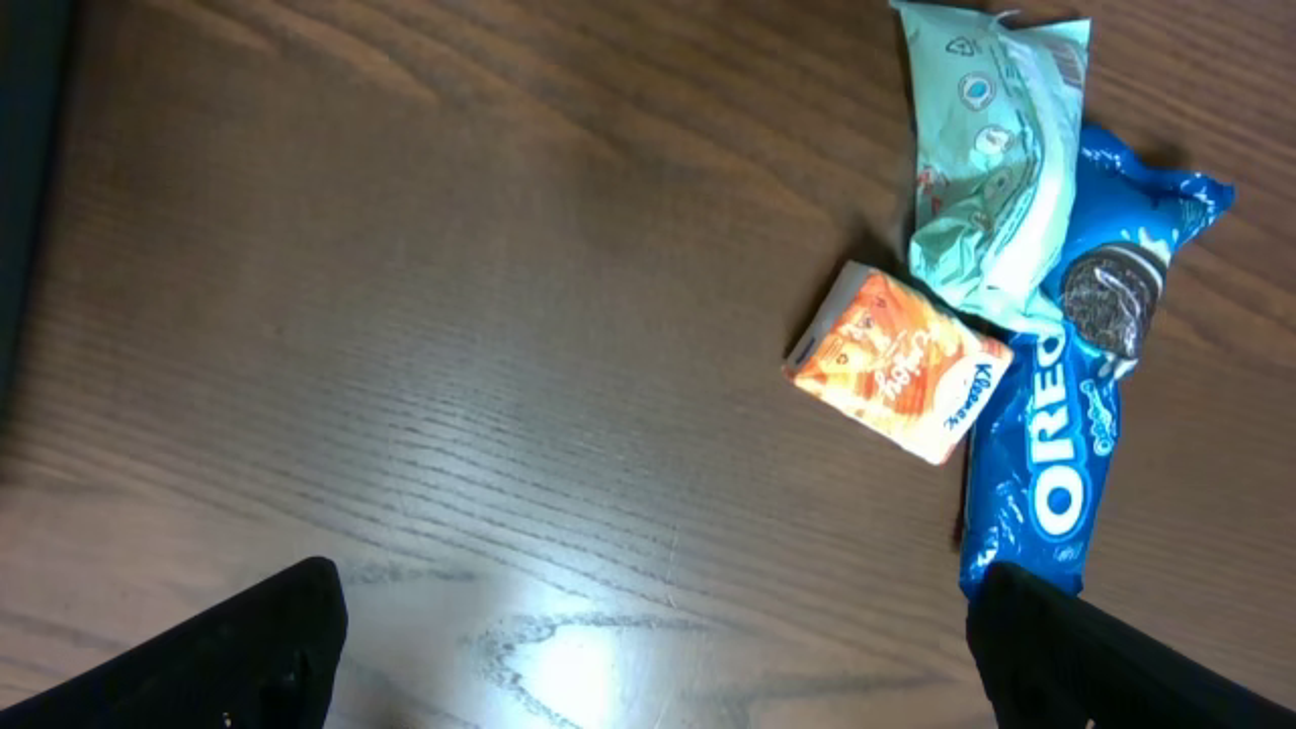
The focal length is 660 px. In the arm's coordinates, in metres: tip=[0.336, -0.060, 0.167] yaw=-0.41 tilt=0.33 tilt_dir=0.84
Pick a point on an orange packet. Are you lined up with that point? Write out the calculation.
Orange packet: pixel (887, 361)
Spot straight below the gripper: (604, 387)
Error right in the image ≈ 0.105 m
Error up in the image ≈ 0.015 m
Image right, in the arm's axes = (cos(yaw), sin(yaw)) = (cos(-0.41), sin(-0.41)) = (0.917, -0.399)
Image up, in the arm's axes = (-sin(yaw), cos(yaw)) = (0.399, 0.917)
Move = error right · image right + error up · image up = 0.105 · (0.917, -0.399) + 0.015 · (0.399, 0.917) = (0.102, -0.028) m
Target = tip + move = (0.336, -0.060) + (0.102, -0.028) = (0.438, -0.088) m
Length of the move = √(0.102² + (-0.028)²) = 0.106 m
Lined up (within 0.02 m)? 0.106 ≥ 0.02, so no
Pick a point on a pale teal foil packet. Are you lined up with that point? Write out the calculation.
Pale teal foil packet: pixel (997, 73)
Spot straight below the gripper: (604, 387)
Error right in the image ≈ 0.135 m
Error up in the image ≈ 0.118 m
Image right, in the arm's axes = (cos(yaw), sin(yaw)) = (cos(-0.41), sin(-0.41)) = (0.917, -0.399)
Image up, in the arm's axes = (-sin(yaw), cos(yaw)) = (0.399, 0.917)
Move = error right · image right + error up · image up = 0.135 · (0.917, -0.399) + 0.118 · (0.399, 0.917) = (0.171, 0.054) m
Target = tip + move = (0.336, -0.060) + (0.171, 0.054) = (0.507, -0.006) m
Length of the move = √(0.171² + 0.054²) = 0.179 m
Lined up (within 0.02 m)? 0.179 ≥ 0.02, so no
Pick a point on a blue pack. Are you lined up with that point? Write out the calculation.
Blue pack: pixel (1045, 434)
Spot straight below the gripper: (604, 387)
Error right in the image ≈ 0.173 m
Error up in the image ≈ -0.015 m
Image right, in the arm's axes = (cos(yaw), sin(yaw)) = (cos(-0.41), sin(-0.41)) = (0.917, -0.399)
Image up, in the arm's axes = (-sin(yaw), cos(yaw)) = (0.399, 0.917)
Move = error right · image right + error up · image up = 0.173 · (0.917, -0.399) + (-0.015) · (0.399, 0.917) = (0.153, -0.083) m
Target = tip + move = (0.336, -0.060) + (0.153, -0.083) = (0.489, -0.143) m
Length of the move = √(0.153² + (-0.083)²) = 0.174 m
Lined up (within 0.02 m)? 0.174 ≥ 0.02, so no
